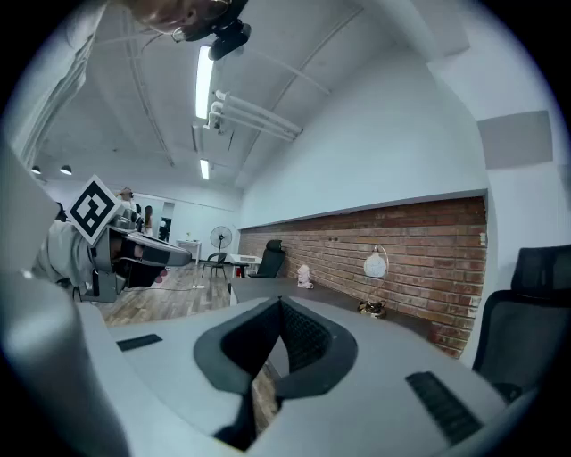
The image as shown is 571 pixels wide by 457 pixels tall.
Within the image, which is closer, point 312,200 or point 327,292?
point 327,292

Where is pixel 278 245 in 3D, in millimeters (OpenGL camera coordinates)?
(-56, -198, -1827)

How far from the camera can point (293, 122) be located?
193.2cm

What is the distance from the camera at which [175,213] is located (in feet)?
13.228

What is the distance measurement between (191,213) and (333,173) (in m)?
4.871

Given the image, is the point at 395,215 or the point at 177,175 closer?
the point at 395,215

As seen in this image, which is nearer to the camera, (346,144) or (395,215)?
(395,215)

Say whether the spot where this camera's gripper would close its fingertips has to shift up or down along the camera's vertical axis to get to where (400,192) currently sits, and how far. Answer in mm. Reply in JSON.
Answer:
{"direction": "up", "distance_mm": 276}

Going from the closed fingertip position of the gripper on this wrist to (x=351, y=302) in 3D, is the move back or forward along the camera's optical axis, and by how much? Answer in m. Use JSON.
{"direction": "forward", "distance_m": 0.707}

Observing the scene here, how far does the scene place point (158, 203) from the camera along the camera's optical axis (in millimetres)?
3845

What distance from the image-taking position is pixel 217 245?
4.396 meters

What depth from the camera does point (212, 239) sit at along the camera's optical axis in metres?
4.391

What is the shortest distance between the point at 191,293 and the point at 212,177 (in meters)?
3.961

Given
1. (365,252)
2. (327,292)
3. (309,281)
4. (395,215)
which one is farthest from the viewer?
(309,281)

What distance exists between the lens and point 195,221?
430.3 cm

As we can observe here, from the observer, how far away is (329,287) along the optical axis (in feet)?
3.700

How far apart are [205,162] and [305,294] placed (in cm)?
394.1

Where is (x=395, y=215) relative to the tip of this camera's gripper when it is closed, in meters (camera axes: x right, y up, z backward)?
(0.763, 0.154, -0.639)

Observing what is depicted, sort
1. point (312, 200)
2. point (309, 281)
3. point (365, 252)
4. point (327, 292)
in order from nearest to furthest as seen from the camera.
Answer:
point (365, 252) → point (327, 292) → point (309, 281) → point (312, 200)

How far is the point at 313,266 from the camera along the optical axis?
1.375 metres

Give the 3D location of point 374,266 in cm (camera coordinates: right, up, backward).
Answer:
(51.8, -20.4, -66.5)

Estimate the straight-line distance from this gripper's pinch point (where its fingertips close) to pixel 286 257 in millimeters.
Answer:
1794

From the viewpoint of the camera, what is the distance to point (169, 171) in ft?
13.002

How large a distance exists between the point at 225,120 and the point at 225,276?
3.532 meters

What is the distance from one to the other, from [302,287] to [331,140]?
1461mm

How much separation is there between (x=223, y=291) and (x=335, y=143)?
9.915 feet

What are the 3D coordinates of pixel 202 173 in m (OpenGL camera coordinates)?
(-2.565, 1.812, -3.722)
